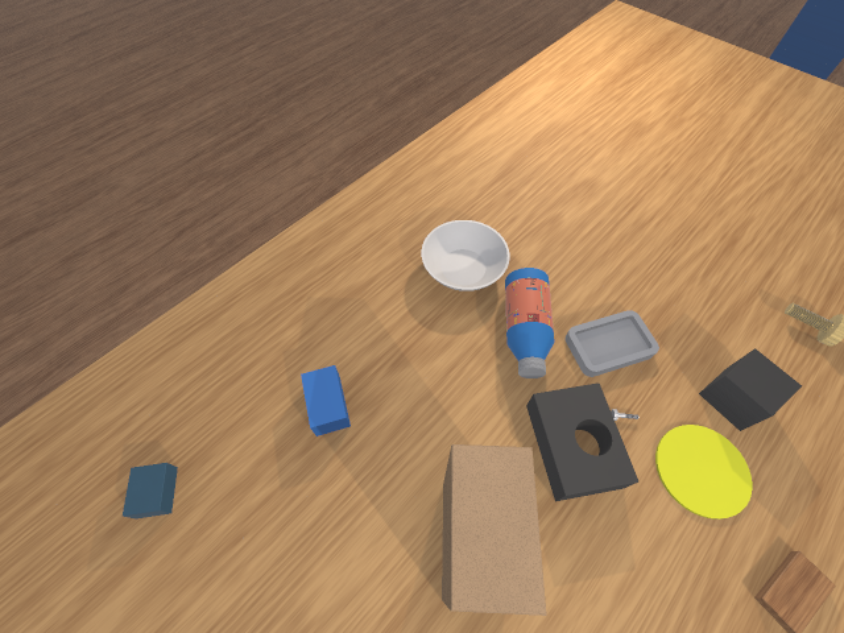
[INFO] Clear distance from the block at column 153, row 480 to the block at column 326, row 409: 5.7 in
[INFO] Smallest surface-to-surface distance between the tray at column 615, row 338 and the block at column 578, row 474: 0.9 in
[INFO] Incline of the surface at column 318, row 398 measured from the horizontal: 0°
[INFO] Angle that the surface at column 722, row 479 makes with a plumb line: 90°
